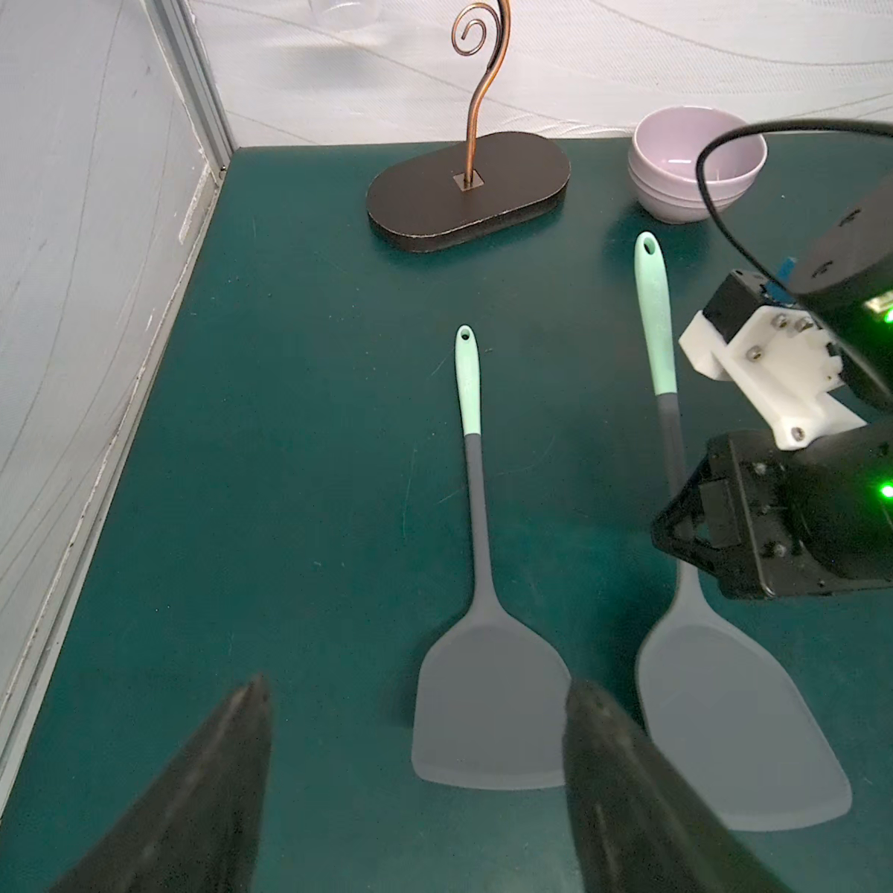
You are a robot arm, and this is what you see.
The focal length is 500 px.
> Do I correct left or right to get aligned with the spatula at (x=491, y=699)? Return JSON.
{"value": "right"}
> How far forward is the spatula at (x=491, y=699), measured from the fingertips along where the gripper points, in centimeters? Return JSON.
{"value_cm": 13.3}
